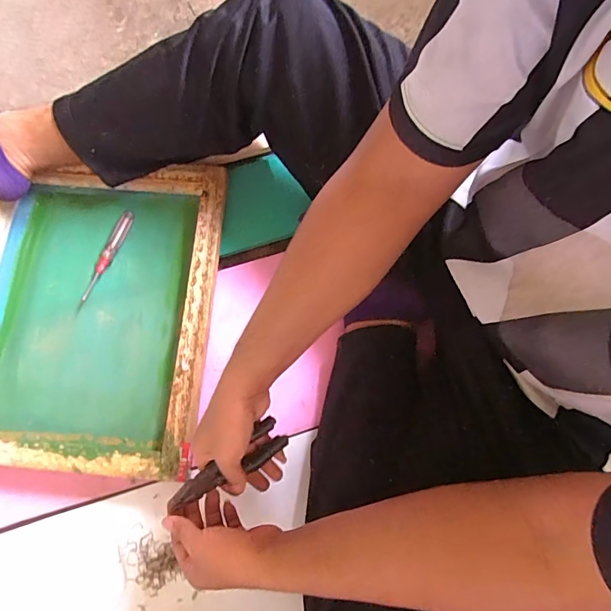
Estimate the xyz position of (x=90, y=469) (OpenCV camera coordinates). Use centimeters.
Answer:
(-27.4, 20.9, 51.2)

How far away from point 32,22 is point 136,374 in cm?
69.3

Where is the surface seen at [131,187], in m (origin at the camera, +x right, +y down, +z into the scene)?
(-0.279, -0.186, 0.676)

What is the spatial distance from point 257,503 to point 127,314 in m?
0.325

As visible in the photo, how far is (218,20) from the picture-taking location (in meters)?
0.526

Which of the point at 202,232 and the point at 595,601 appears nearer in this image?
the point at 595,601

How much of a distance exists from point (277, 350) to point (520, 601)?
27.6 cm

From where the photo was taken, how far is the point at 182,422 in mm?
541

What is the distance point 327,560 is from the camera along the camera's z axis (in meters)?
0.376

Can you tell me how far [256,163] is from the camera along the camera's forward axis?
734 millimetres

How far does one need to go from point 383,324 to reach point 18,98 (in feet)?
2.447

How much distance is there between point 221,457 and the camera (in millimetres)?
439

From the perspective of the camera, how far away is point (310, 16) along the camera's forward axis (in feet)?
1.701

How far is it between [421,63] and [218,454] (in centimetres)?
38.7

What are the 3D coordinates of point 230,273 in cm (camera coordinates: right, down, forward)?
(-11.6, -4.6, 64.9)

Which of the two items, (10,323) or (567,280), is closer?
(567,280)

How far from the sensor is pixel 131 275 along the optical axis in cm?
63.4

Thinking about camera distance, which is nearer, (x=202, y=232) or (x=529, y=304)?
(x=529, y=304)

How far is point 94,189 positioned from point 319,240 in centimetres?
47.0

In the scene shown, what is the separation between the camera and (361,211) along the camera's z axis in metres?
0.381

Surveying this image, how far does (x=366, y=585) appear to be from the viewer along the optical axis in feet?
1.174

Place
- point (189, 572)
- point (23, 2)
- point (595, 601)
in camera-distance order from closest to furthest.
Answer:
point (595, 601) → point (189, 572) → point (23, 2)

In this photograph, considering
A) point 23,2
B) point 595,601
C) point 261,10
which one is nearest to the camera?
point 595,601
